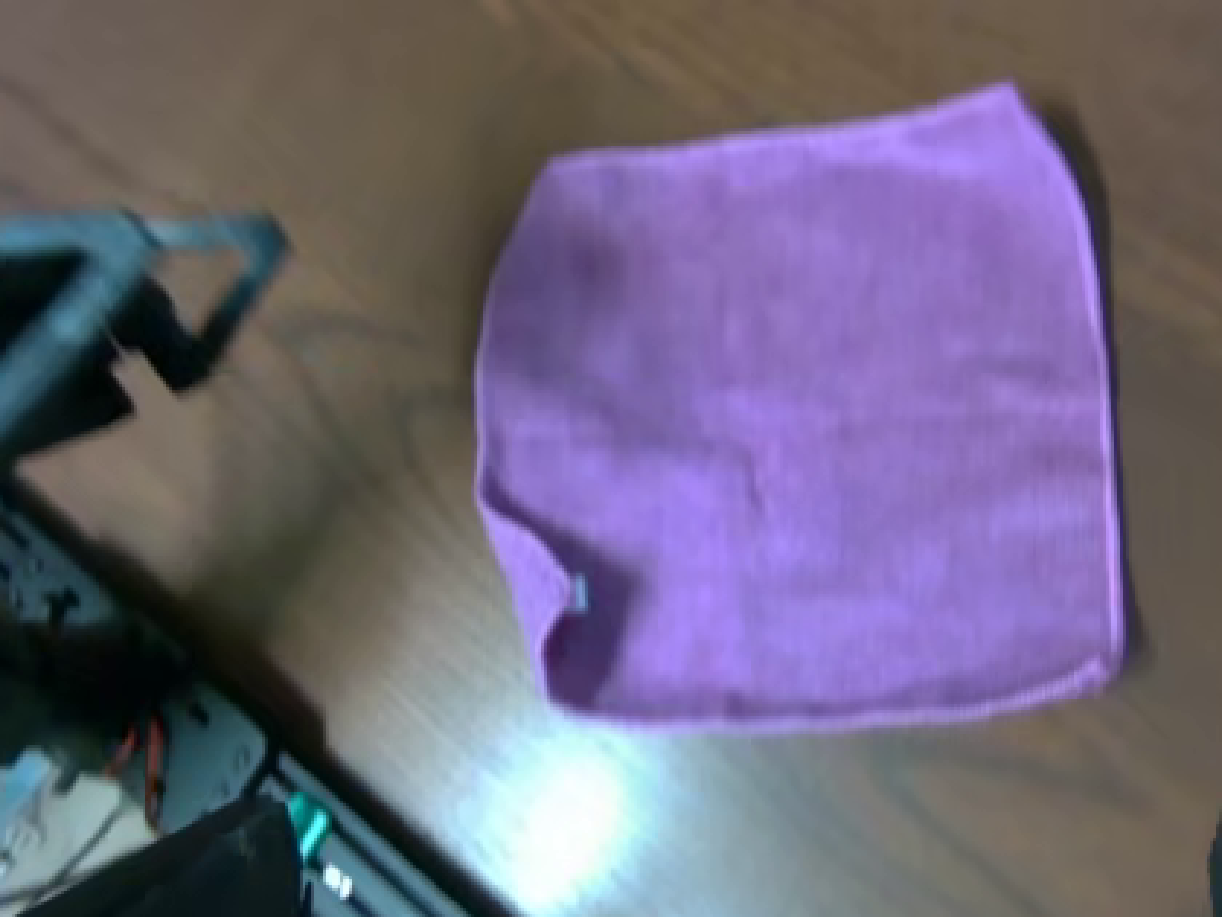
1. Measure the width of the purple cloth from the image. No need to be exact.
30 cm
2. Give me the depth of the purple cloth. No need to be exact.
44 cm
